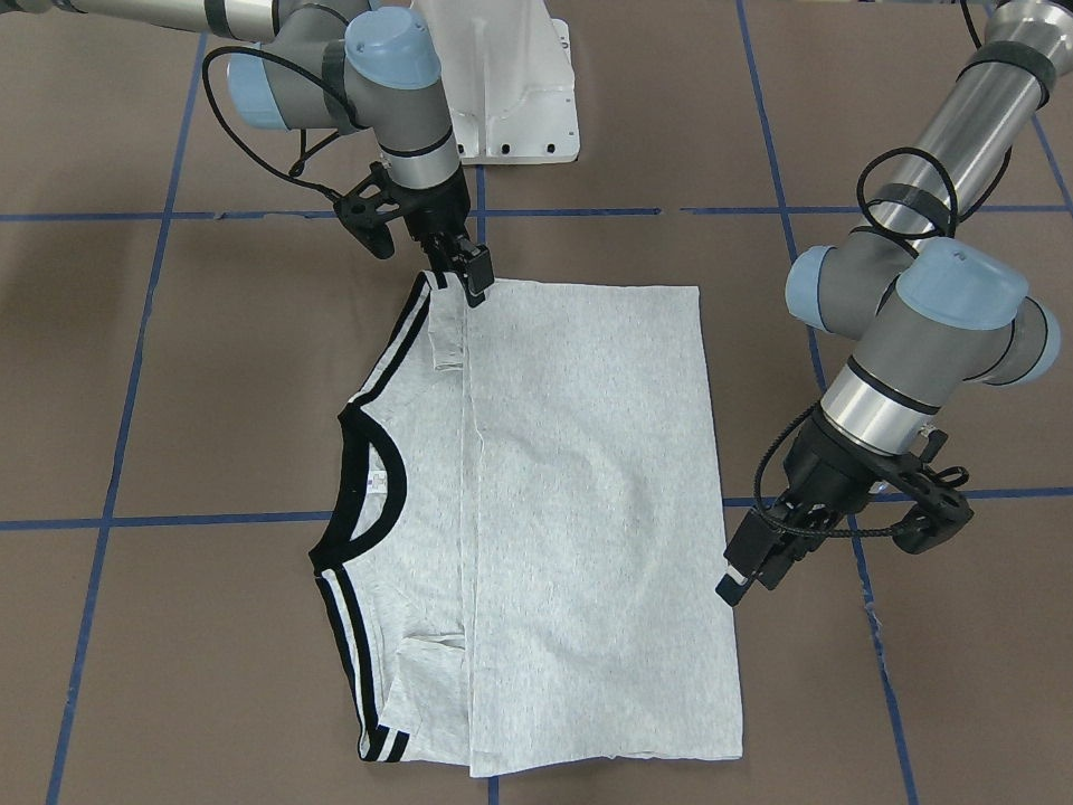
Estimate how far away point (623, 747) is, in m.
0.728
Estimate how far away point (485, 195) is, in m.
1.013
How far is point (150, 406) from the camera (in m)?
0.873
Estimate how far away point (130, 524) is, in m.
0.813
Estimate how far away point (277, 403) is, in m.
0.877
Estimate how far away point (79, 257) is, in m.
0.947
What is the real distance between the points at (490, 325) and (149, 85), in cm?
61.6
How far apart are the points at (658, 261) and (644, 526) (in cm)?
35.0
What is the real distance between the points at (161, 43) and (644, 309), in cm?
79.0
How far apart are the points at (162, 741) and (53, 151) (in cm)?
76.5
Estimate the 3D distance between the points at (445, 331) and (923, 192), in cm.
51.5
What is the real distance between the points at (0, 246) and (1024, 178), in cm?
134.6
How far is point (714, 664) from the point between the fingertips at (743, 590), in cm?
12.2
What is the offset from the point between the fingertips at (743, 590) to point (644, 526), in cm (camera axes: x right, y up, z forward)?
-6.9, 3.6, 13.9
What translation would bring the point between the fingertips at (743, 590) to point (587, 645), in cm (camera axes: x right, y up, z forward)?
-13.3, -7.5, 8.7
